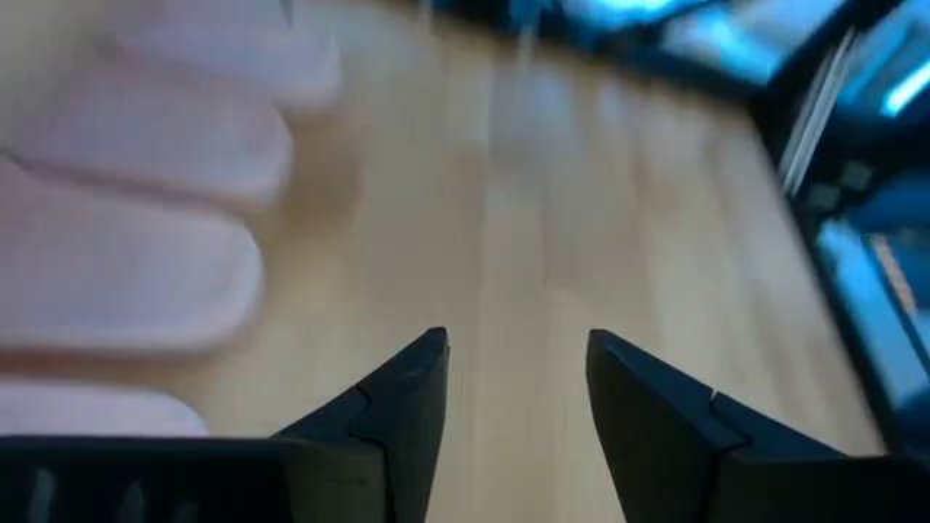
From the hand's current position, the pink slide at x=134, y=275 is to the left.
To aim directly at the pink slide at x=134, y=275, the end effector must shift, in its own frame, down.
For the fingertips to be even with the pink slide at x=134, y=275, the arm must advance 10 cm.
